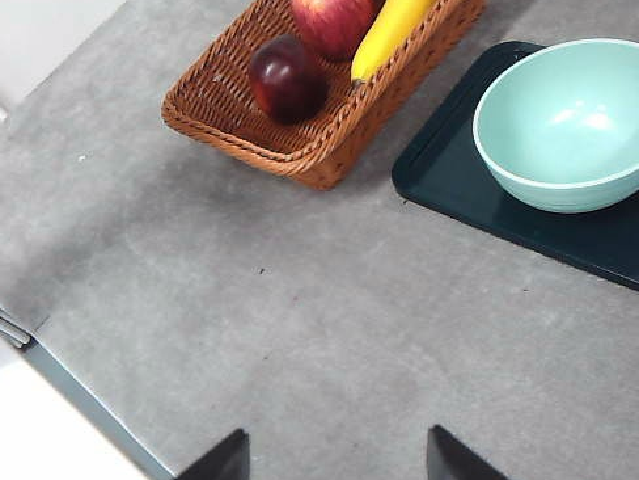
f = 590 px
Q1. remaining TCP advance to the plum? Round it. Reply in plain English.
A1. Around 41 centimeters to go.

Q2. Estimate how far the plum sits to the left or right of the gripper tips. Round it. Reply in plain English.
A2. It comes to 4 centimeters to the left.

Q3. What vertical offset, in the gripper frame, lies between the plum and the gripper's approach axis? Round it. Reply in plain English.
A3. Moving 7 centimeters up aligns it.

